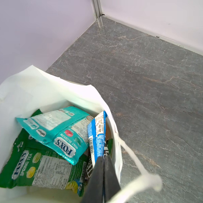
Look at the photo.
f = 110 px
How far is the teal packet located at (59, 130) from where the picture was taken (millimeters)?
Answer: 176 mm
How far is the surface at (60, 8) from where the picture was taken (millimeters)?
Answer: 493 mm
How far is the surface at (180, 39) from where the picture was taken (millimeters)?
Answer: 445 mm
